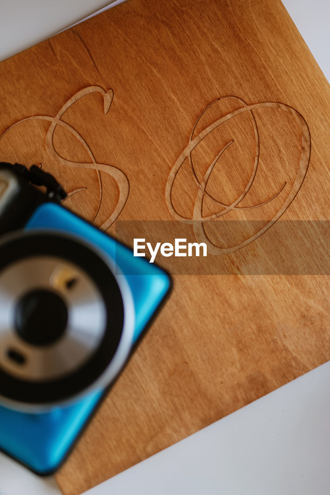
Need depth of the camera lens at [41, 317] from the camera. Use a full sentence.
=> Looking through the camera, the camera lens at [41, 317] is about 17.5 cm away.
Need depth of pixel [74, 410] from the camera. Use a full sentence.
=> Looking through the camera, pixel [74, 410] is about 23.6 cm away.
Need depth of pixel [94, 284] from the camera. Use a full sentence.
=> Looking through the camera, pixel [94, 284] is about 18.6 cm away.
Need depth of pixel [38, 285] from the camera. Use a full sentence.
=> Looking through the camera, pixel [38, 285] is about 18.0 cm away.
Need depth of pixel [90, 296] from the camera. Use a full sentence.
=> Looking through the camera, pixel [90, 296] is about 18.4 cm away.
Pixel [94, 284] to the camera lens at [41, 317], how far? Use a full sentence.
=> The actual distance between pixel [94, 284] and the camera lens at [41, 317] is close to 2.5 cm.
